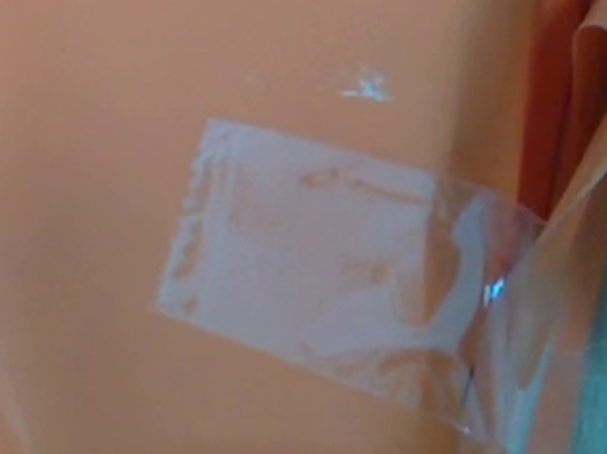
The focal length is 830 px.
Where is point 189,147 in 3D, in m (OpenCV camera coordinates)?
(-0.011, -0.008, 0.080)

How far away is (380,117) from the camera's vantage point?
0.075 m

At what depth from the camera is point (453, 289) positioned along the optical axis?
73 millimetres

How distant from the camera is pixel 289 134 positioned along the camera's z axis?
0.077m

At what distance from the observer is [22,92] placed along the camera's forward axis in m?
0.089

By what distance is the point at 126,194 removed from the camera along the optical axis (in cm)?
8.2

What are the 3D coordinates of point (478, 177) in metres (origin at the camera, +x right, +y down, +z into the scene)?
(0.015, -0.004, 0.075)

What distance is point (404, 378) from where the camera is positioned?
0.237 ft

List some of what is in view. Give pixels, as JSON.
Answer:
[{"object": "clear tape strip", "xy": [332, 264]}]

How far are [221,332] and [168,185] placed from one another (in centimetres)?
1.5

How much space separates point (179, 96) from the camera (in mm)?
82

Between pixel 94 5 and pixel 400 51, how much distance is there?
3.4 centimetres

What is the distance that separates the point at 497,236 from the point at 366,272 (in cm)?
1.3

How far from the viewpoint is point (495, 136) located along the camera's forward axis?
0.249ft
